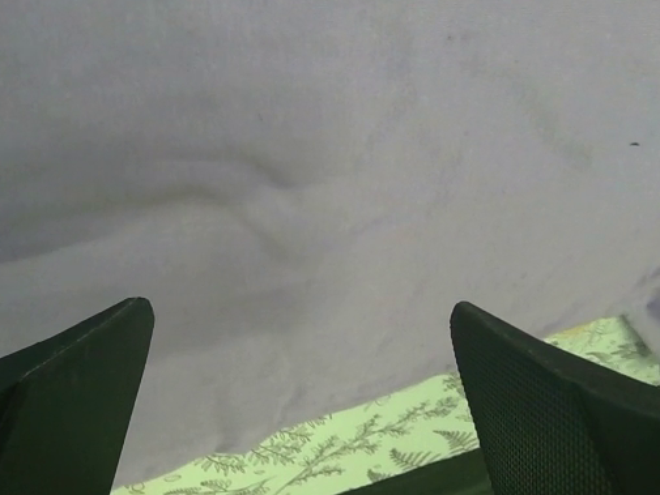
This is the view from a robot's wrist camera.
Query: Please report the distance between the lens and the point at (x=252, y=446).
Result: Maybe 0.254 meters.
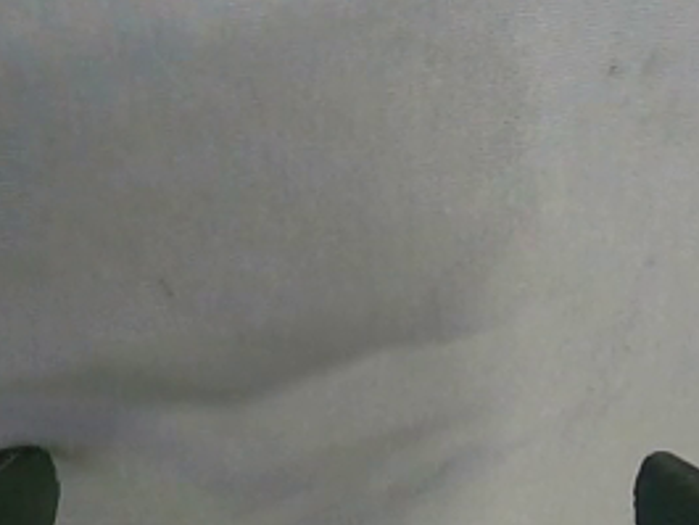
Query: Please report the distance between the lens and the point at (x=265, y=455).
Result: Maybe 0.164 meters.
